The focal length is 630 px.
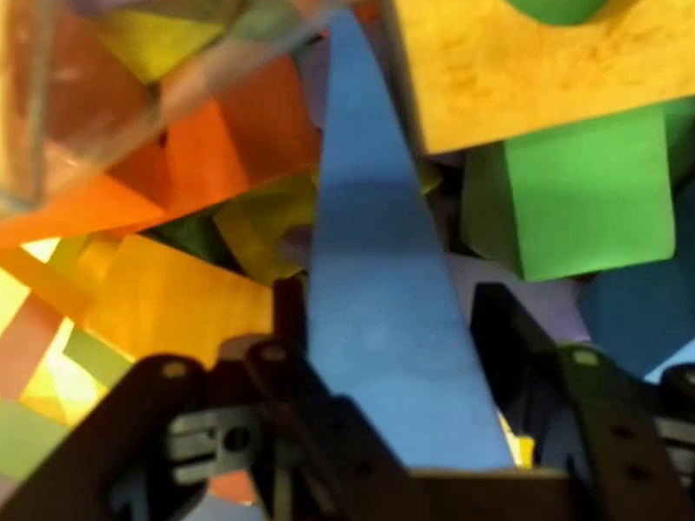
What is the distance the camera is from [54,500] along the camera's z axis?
0.268 ft

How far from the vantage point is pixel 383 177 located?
0.556 feet

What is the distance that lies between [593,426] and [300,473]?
45 mm

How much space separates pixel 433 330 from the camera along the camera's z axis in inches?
6.37

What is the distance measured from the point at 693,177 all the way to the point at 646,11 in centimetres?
5.5

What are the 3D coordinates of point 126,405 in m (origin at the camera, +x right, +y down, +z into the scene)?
(-0.037, 0.024, 0.103)

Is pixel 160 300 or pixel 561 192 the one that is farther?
pixel 160 300

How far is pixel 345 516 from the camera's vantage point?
7.7 centimetres

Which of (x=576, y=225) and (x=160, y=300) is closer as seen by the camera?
(x=576, y=225)

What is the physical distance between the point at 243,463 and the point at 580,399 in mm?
60

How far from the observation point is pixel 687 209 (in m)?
0.17

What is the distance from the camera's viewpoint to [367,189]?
168 millimetres

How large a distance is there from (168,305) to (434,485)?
13.5 centimetres

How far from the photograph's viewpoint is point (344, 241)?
0.17 meters

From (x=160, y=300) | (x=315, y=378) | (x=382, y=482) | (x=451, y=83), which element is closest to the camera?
(x=382, y=482)

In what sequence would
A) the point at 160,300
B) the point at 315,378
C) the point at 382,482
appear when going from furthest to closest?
1. the point at 160,300
2. the point at 315,378
3. the point at 382,482

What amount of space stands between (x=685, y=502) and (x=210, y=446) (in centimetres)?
7.2

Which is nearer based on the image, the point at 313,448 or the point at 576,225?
the point at 313,448

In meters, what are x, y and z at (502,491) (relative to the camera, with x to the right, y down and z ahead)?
(0.022, 0.033, 0.095)

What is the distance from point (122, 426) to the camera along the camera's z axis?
9.8cm

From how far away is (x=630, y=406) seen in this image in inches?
4.27

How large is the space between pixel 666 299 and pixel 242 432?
119 mm

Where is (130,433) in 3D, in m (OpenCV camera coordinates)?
(-0.034, 0.027, 0.096)
